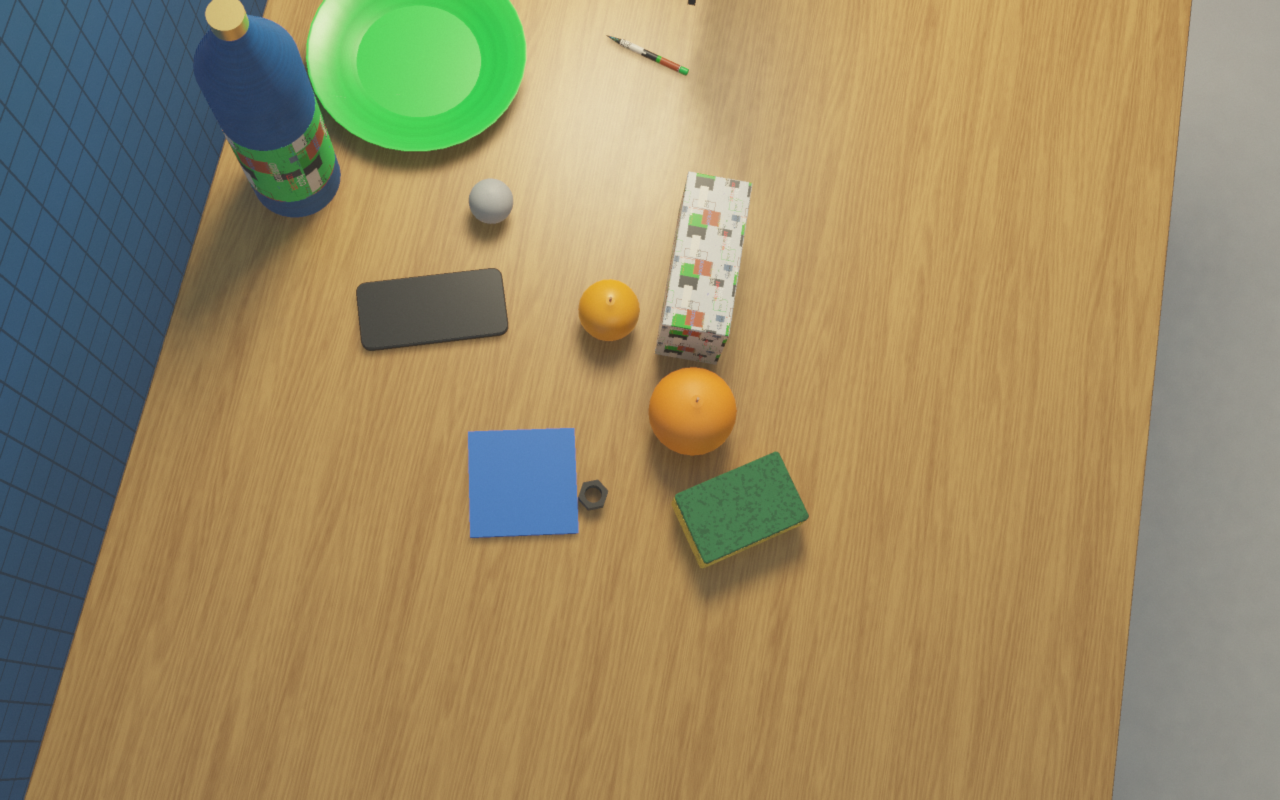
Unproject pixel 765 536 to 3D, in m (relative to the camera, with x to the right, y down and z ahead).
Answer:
(0.117, 0.127, 1.250)

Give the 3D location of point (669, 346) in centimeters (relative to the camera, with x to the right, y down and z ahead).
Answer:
(2.9, -5.2, 129.6)

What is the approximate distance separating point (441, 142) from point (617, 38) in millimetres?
221

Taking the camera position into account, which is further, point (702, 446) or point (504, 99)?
point (504, 99)

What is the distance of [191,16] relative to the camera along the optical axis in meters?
1.613

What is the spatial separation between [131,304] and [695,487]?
77.9 cm

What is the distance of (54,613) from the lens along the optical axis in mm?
1575

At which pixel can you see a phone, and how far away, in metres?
[431, 309], 1.316 metres

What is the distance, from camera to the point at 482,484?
1279mm

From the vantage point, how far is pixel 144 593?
1237 millimetres

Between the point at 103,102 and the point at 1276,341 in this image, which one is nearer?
the point at 103,102

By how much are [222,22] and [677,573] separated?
0.628m

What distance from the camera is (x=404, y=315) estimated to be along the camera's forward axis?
1.312 metres

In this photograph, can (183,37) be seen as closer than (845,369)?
No

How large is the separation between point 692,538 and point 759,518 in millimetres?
65

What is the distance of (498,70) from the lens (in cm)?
138.1

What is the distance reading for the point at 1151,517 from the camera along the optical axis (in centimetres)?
228.1

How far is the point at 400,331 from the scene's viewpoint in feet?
4.291

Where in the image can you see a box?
[703,268]
